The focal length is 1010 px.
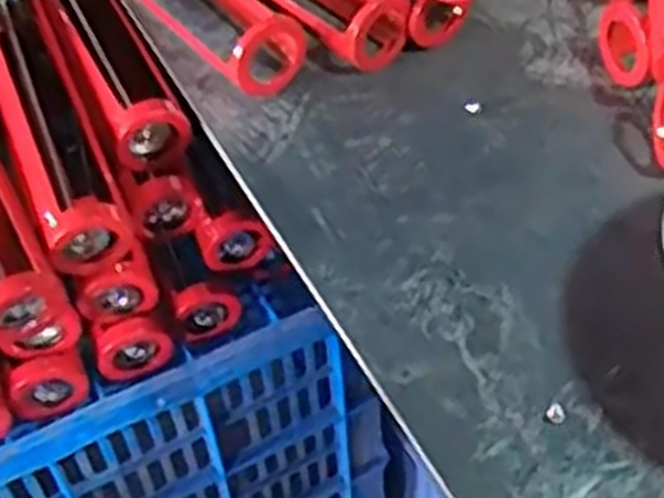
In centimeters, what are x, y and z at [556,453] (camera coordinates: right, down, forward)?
(10.5, 9.6, 47.0)

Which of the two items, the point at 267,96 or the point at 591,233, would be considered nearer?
the point at 591,233

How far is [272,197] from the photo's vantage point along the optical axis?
1.964ft

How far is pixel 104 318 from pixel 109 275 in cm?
4.7

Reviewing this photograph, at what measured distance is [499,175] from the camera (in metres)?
0.597

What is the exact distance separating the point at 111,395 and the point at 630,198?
0.384 m

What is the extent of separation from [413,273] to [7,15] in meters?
0.414

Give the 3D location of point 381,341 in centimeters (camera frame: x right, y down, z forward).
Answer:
(2.6, 4.7, 52.0)

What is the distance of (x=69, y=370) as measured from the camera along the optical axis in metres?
0.714

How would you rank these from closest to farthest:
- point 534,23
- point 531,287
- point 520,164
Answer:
point 531,287, point 520,164, point 534,23

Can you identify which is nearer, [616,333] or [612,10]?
[616,333]

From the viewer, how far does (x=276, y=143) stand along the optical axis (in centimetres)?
63.2

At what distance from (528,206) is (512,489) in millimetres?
183

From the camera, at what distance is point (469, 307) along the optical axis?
1.750 ft

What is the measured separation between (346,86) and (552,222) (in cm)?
17.3

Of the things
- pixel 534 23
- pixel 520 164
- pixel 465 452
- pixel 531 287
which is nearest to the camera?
pixel 465 452

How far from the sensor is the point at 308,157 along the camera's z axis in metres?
0.622

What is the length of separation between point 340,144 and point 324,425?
30.8 centimetres

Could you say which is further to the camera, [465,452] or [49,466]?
[49,466]

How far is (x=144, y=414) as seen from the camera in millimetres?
730

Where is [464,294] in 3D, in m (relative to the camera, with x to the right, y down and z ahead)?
(0.071, 0.024, 0.539)

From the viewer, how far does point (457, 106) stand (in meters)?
0.637

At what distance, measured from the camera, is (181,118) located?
706 mm
